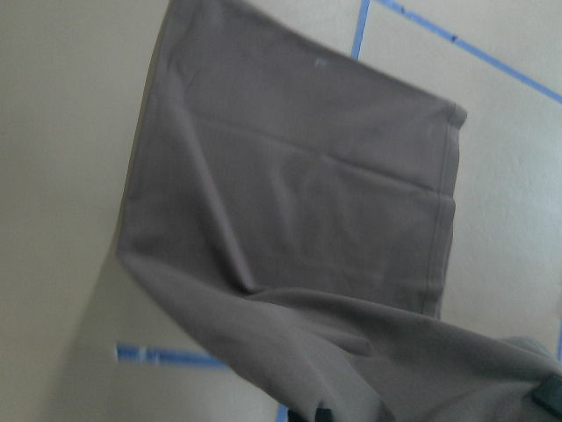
**Question:** depth of the surface at (38, 145)
1: 130.3 centimeters
2: 15.3 centimeters
3: 31.3 centimeters
4: 63.8 centimeters
**Answer:** 3

**Question:** Work out how far the surface at (20, 45) is from the camera's viewpoint.
1: 6.8 centimeters
2: 66.2 centimeters
3: 31.1 centimeters
4: 14.6 centimeters
**Answer:** 3

**Question:** Between the surface at (360, 287) and the surface at (481, 228), what's the distance?
1: 10.2 centimeters
2: 34.6 centimeters
3: 18.8 centimeters
**Answer:** 3

**Question:** Tell me the distance between the surface at (20, 45) and the surface at (103, 168).
1: 2.6 centimeters
2: 10.9 centimeters
3: 5.3 centimeters
**Answer:** 2

**Question:** From the camera, how far is the surface at (503, 301)?
1: 101.9 centimeters
2: 204.5 centimeters
3: 50.7 centimeters
4: 25.3 centimeters
**Answer:** 3

**Question:** Please determine how far apart the surface at (287, 60) and the surface at (503, 301) are.
1: 38.9 centimeters
2: 23.3 centimeters
3: 65.1 centimeters
**Answer:** 1

**Question:** In terms of distance to the camera, which is greater: the surface at (103, 168) or the surface at (481, 228)?
1: the surface at (481, 228)
2: the surface at (103, 168)
**Answer:** 1

